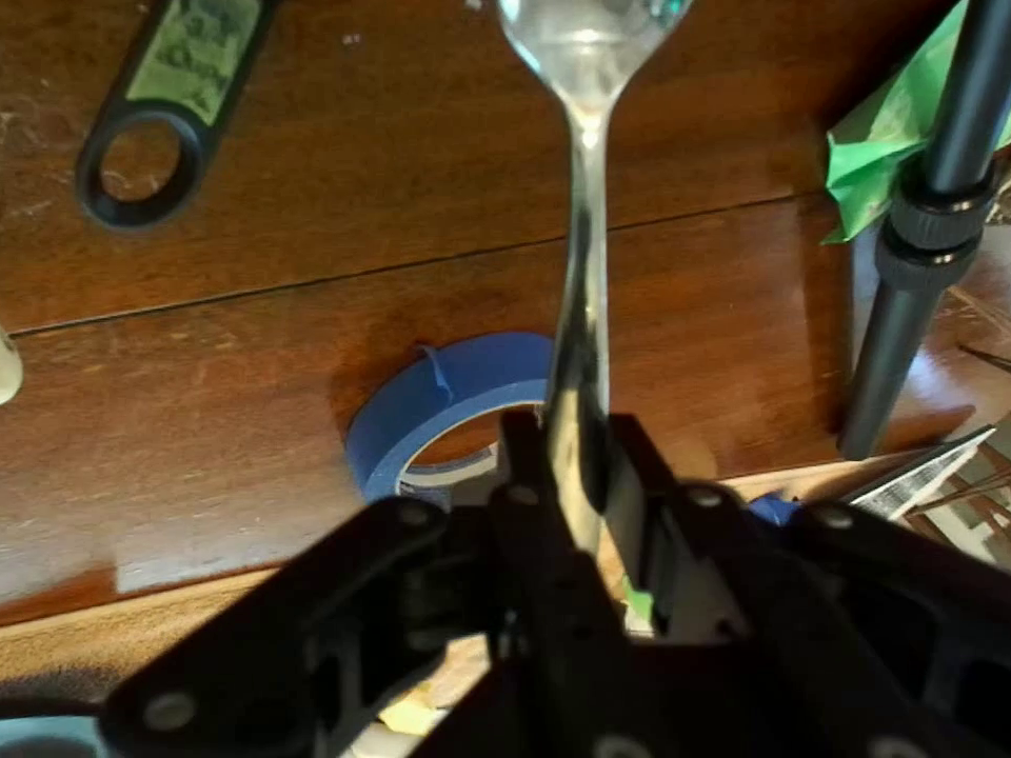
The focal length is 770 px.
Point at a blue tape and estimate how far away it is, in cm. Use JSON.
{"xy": [478, 377], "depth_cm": 29.2}
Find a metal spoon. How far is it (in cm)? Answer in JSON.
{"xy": [586, 40], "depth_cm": 15.1}
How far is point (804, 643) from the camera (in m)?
0.086
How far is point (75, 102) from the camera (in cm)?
17.6
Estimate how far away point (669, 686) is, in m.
0.087
